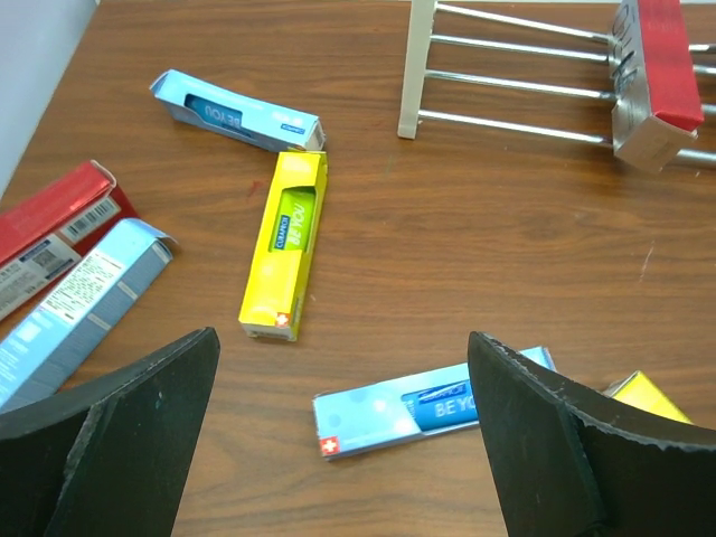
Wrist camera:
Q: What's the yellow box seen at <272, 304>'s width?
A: 4.5 cm.
